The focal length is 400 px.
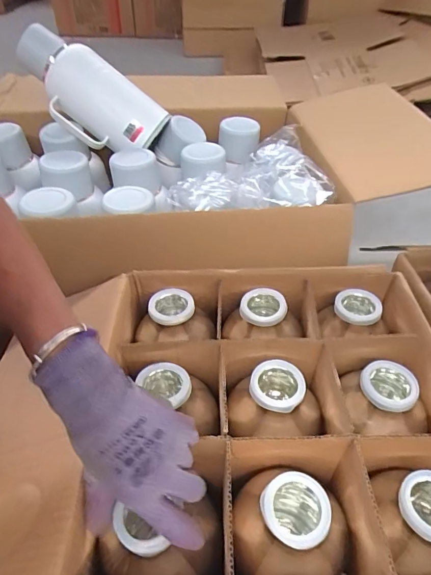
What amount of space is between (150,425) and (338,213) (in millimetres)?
424

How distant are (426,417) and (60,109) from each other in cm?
78.9

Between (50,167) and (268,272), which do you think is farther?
(50,167)

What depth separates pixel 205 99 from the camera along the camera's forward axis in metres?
1.161

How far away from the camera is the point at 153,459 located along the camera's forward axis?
30.3cm

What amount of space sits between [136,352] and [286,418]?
0.612ft

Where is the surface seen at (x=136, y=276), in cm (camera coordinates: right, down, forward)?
(-10.7, -1.5, 54.4)

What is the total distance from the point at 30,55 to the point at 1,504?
76.6 cm

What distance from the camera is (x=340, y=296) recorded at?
1.705ft

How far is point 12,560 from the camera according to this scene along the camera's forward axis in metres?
0.306

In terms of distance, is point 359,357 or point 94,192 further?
point 94,192

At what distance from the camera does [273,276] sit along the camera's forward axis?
542 mm

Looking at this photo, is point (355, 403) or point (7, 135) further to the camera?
point (7, 135)

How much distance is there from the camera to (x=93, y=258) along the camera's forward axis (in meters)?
0.613

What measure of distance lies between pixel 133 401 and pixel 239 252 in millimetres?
372

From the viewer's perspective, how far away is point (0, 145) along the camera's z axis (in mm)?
782

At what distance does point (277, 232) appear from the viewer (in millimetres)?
630

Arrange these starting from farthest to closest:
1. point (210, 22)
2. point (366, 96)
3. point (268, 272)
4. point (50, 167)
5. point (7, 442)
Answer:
1. point (210, 22)
2. point (366, 96)
3. point (50, 167)
4. point (268, 272)
5. point (7, 442)

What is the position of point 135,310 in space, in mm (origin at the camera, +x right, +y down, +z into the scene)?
(-112, 32, 560)

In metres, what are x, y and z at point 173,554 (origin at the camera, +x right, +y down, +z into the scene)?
(-0.037, 0.235, 0.353)

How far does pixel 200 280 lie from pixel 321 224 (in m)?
0.213

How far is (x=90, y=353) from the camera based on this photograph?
1.031 ft

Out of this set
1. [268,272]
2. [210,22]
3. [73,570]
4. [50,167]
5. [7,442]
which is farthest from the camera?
[210,22]
